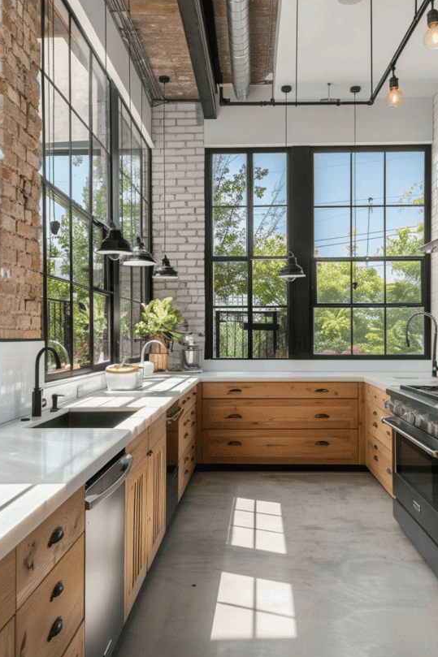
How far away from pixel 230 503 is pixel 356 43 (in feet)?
12.1

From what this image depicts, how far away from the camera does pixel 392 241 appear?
5.49 m

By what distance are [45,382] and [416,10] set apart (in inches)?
124

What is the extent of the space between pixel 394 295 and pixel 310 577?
3428 millimetres

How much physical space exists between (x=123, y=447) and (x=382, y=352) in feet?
13.0

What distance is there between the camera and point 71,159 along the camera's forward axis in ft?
11.4

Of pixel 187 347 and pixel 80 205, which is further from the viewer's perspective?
pixel 187 347

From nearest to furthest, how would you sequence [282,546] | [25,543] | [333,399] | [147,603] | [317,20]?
[25,543] → [147,603] → [282,546] → [317,20] → [333,399]

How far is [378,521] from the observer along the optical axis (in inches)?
141

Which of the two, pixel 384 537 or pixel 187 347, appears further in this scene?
pixel 187 347

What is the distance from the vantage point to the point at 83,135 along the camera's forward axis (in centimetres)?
372

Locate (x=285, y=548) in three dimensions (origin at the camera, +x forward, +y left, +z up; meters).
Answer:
(3.14, -0.39, -1.27)

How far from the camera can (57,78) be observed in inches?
127

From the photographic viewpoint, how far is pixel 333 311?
5.54 meters

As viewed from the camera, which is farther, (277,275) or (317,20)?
(277,275)

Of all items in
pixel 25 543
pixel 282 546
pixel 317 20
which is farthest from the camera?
pixel 317 20

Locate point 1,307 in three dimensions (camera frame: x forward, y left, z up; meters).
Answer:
(2.33, 0.91, 0.09)

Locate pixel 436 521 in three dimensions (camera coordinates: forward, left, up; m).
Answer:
(2.70, -1.09, -0.97)

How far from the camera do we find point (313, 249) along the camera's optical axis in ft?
18.2

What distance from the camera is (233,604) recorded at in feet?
8.17

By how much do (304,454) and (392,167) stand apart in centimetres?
303

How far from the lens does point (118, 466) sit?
1932mm

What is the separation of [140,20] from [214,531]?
12.4ft
